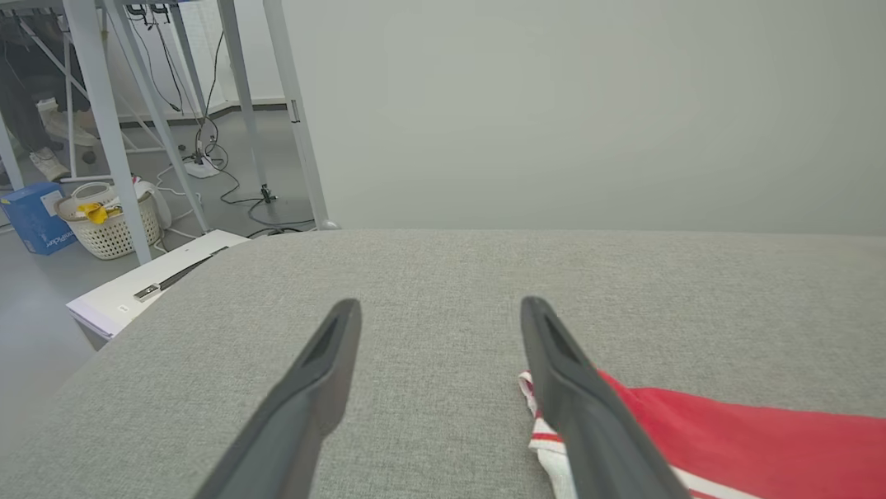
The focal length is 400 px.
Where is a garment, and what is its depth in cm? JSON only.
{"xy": [833, 481], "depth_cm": 17.0}
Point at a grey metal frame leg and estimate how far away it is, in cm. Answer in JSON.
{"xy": [178, 162], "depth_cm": 120.7}
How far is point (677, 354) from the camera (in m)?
0.24
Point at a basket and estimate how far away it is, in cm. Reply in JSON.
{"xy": [105, 237], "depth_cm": 113.1}
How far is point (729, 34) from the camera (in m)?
0.44
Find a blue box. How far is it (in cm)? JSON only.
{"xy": [27, 204], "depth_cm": 117.4}
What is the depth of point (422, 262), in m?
0.36
